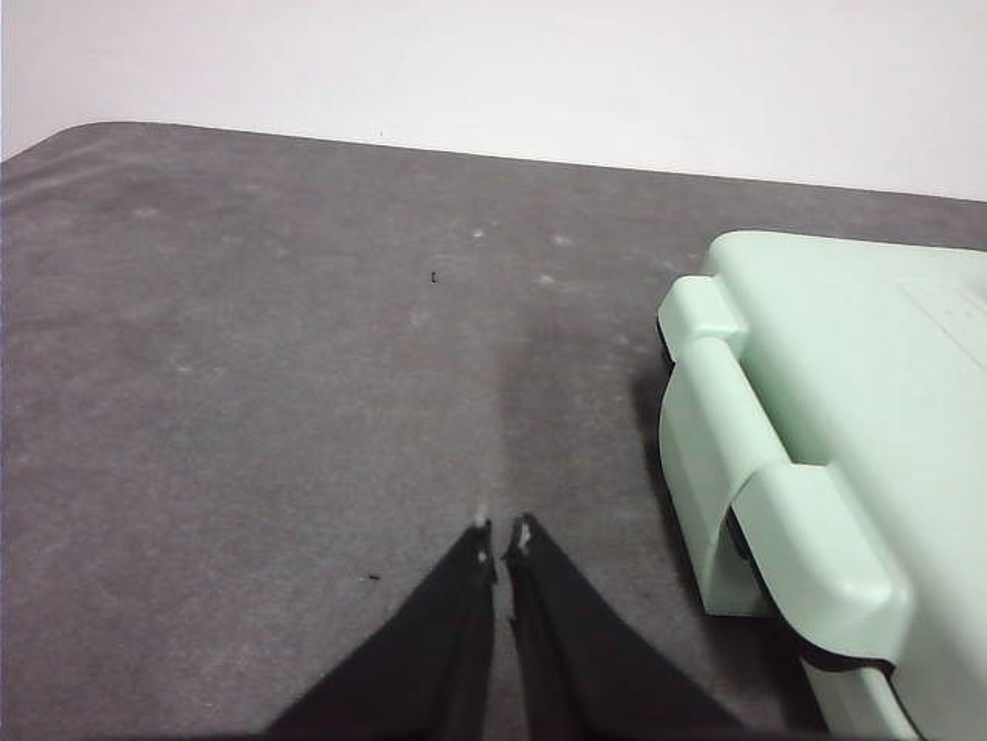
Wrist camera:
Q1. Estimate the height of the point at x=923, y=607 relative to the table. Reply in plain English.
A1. Its height is 8.0 cm.

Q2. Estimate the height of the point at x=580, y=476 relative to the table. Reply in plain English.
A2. Its height is 0.0 cm.

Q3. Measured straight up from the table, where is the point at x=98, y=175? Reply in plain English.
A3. Its height is 0.0 cm.

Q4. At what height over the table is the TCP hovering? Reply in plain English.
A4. The drop is 11.4 cm.

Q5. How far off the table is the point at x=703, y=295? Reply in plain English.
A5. It's 7.8 cm up.

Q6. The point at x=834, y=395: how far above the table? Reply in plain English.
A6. Its height is 8.7 cm.

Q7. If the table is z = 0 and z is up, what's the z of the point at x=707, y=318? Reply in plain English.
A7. Its height is 7.6 cm.

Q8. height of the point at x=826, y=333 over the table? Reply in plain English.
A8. Its height is 8.8 cm.

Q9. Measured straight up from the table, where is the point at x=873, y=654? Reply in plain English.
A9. Its height is 6.2 cm.

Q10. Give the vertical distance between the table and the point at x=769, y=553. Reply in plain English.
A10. It's 6.5 cm up.

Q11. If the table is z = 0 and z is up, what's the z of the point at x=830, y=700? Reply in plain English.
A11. Its height is 3.3 cm.

